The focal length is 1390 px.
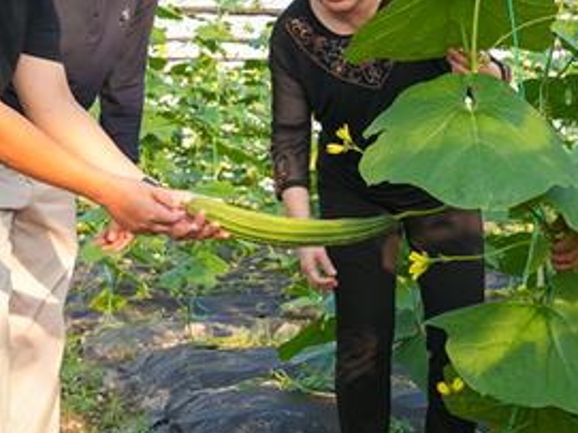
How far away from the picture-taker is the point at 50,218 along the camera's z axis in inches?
134

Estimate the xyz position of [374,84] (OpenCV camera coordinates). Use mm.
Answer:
(197, -305, 3184)

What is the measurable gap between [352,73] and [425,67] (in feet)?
0.56

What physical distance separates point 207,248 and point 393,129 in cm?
410

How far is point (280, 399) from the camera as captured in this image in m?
4.50

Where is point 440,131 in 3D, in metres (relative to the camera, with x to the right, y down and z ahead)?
(0.21, -0.12, 1.95)

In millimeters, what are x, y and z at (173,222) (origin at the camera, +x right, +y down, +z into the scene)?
(-214, 11, 2596)

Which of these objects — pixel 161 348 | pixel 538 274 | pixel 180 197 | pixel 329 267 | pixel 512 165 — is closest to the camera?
pixel 512 165

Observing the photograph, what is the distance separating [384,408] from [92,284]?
4.58 meters

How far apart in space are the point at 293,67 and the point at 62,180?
3.19 ft

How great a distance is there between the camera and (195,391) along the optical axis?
4.90 metres

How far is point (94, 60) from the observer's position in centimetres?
348

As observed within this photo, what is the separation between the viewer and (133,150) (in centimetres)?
371

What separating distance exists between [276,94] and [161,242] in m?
3.31

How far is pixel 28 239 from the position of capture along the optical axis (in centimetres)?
340

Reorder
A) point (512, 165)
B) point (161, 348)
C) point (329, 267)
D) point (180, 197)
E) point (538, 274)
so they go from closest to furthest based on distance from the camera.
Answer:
point (512, 165) → point (538, 274) → point (180, 197) → point (329, 267) → point (161, 348)

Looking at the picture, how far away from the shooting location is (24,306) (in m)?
3.39

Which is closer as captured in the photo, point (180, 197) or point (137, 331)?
point (180, 197)

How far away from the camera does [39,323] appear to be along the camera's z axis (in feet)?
11.2

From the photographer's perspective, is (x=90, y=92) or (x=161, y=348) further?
(x=161, y=348)

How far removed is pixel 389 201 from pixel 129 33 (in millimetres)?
814

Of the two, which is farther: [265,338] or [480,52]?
[265,338]

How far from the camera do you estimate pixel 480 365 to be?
6.56 ft
